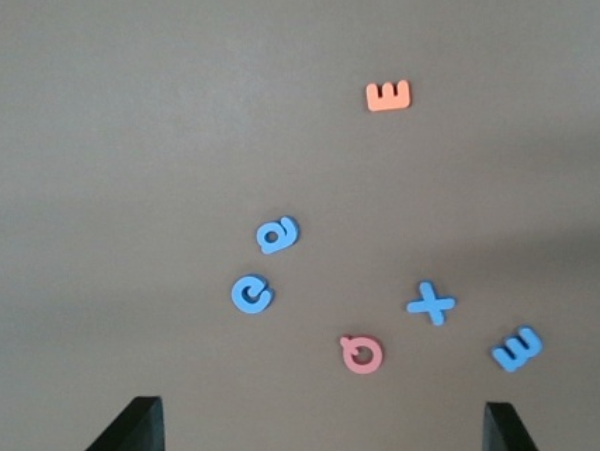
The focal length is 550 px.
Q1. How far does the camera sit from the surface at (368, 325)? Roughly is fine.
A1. About 45 cm

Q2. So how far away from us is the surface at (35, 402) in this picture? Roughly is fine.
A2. About 53 cm

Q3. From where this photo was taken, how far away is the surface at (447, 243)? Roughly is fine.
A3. About 43 cm

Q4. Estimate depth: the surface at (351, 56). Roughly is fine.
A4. About 41 cm

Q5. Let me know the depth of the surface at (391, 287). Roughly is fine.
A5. About 44 cm

